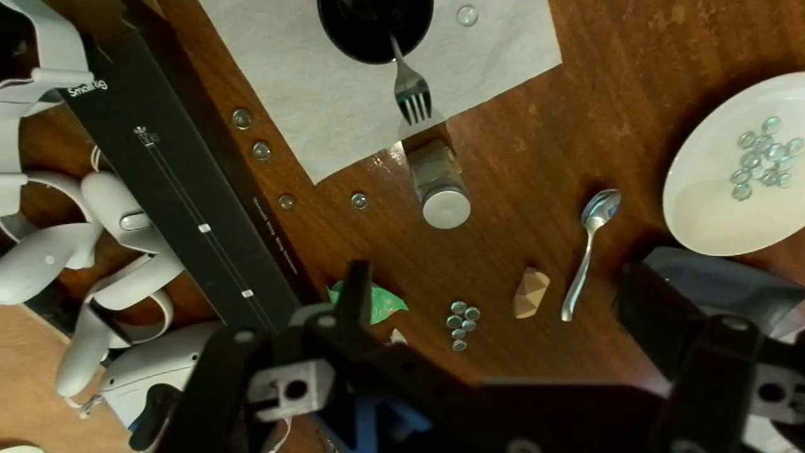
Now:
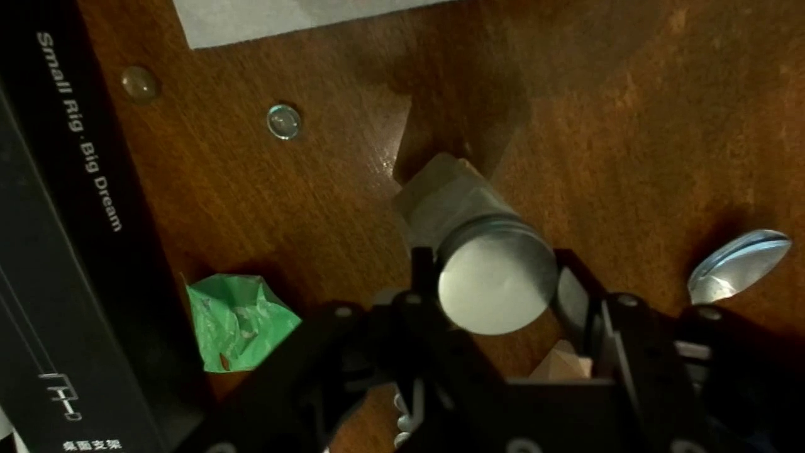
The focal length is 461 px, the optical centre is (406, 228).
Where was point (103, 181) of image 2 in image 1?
[285, 252]
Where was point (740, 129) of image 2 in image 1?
[580, 145]
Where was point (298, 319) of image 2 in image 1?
[389, 294]
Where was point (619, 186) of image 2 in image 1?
[531, 185]
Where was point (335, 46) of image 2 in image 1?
[376, 161]
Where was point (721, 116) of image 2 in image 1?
[569, 142]
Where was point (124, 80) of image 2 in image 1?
[280, 202]
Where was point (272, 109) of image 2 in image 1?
[353, 197]
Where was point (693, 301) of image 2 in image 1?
[588, 230]
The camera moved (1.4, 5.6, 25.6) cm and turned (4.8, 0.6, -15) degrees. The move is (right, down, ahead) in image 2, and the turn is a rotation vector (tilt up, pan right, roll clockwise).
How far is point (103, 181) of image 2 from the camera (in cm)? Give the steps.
Same point in image 1: (285, 252)
Lens distortion: small
Corrected for the turn = (285, 252) rotated by (-4.8, -0.6, 15) degrees = (272, 258)
Disparity in x = 272 - 103 = 169 px
Pixels from centre = 272 - 406 = -134 px
Depth = (focal length · move right - pixels from centre · move ahead) / disparity = (461 · 1.4 - (-134) · 25.6) / 169 = (645.4 - (-3430.4)) / 169 = 4075.8 / 169 = 24.1 cm
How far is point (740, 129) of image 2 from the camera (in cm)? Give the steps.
Same point in image 1: (580, 145)
Lens distortion: small
Corrected for the turn = (580, 145) rotated by (-4.8, -0.6, 15) degrees = (584, 231)
Disparity in x = 584 - 740 = -156 px
Pixels from centre = 584 - 406 = 178 px
Depth = (focal length · move right - pixels from centre · move ahead) / disparity = (461 · 1.4 - 178 · 25.6) / (-156) = (645.4 - 4556.8) / (-156) = -3911.4 / (-156) = 25.1 cm
